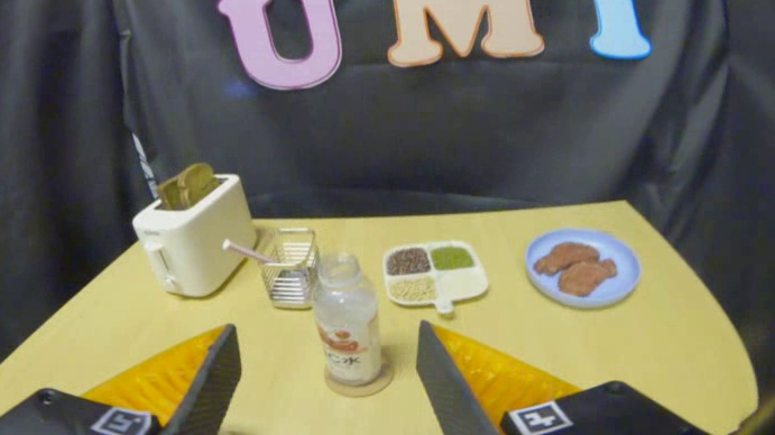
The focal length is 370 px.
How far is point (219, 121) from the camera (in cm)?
93.7
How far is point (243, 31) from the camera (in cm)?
79.5
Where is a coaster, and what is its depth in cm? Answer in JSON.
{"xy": [359, 383], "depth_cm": 35.6}
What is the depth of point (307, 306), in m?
0.518
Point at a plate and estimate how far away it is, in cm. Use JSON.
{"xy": [582, 267], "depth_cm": 46.3}
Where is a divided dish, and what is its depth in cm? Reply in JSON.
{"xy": [435, 271], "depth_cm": 54.4}
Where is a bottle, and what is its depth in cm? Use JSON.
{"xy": [348, 320], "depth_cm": 31.0}
